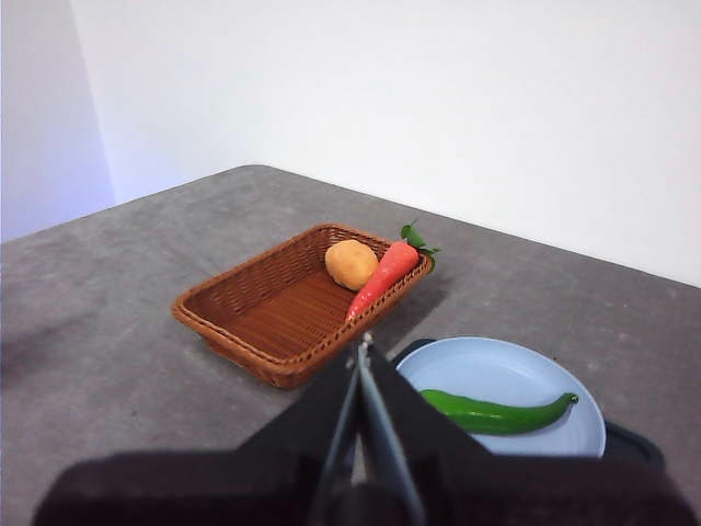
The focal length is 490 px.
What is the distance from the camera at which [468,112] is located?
2.609 feet

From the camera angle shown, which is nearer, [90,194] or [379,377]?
[379,377]

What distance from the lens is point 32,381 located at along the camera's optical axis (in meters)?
0.522

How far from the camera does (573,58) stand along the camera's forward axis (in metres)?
0.681

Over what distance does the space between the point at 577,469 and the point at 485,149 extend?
797 millimetres

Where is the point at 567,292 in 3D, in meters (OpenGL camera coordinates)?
(0.289, -0.043, -0.688)

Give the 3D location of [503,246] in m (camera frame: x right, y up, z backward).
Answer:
(0.234, 0.025, -0.803)

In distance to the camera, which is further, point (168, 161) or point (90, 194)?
point (90, 194)

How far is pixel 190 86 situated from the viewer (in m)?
1.137

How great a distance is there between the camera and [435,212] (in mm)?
908

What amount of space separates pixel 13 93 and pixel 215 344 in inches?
41.72

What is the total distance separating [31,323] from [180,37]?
74.3cm

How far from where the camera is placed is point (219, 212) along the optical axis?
895mm

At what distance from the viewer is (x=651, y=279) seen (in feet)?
2.350

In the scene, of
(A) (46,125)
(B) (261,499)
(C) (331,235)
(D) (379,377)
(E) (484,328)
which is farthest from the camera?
(A) (46,125)

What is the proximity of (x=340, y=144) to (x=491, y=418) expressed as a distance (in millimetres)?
658

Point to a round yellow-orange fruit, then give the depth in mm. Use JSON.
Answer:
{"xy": [351, 264], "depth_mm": 629}

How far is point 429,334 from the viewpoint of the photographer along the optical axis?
23.65 inches
